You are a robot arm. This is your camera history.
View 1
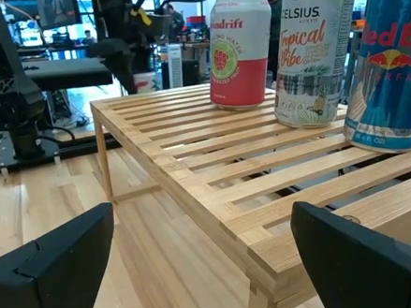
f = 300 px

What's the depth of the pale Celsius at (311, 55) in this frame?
26.3 centimeters
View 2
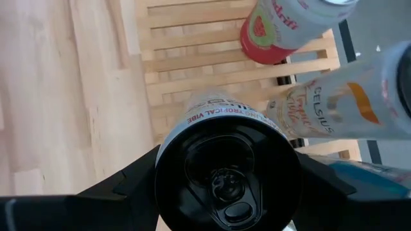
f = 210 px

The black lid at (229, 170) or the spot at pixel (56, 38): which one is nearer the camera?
The black lid at (229, 170)
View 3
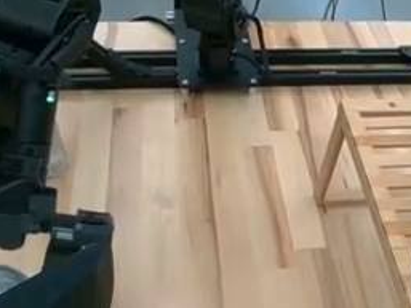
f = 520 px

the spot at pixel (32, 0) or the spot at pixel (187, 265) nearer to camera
The spot at pixel (32, 0)
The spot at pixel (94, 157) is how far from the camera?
72.5 centimeters
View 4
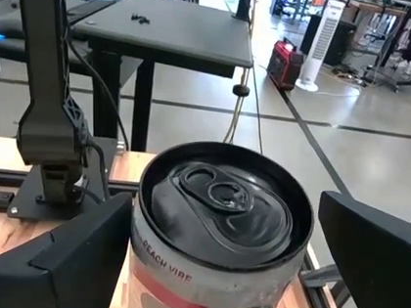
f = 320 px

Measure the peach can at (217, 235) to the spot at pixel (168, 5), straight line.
119.6 centimeters
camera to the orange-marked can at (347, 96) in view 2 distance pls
12.9 centimeters
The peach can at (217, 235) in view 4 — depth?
8.9 centimeters
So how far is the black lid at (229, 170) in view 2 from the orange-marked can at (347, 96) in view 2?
10.3 centimeters
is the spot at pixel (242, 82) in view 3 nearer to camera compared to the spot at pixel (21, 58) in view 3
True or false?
False
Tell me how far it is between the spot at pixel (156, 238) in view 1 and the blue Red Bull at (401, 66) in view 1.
32.5 centimeters
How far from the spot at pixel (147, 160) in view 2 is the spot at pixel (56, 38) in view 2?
43.3 centimeters
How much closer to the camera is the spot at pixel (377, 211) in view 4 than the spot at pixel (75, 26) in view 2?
31.0 centimeters
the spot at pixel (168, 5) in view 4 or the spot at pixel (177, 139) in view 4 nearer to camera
The spot at pixel (168, 5) in view 4
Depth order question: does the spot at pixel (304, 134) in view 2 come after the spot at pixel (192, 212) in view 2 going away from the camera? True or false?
True
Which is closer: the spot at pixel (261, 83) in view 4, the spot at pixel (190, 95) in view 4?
The spot at pixel (190, 95) in view 4
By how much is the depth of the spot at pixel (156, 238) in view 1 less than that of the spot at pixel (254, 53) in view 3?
45.7 centimeters
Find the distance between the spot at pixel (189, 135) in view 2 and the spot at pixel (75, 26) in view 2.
44.3 centimeters
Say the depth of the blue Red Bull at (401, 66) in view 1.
21.0 centimeters
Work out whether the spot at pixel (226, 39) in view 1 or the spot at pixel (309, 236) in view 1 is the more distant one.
The spot at pixel (226, 39) in view 1
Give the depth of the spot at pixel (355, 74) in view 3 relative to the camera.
84.9 centimeters
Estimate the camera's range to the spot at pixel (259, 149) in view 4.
232.6 centimeters
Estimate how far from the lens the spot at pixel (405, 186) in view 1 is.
19.2 centimeters
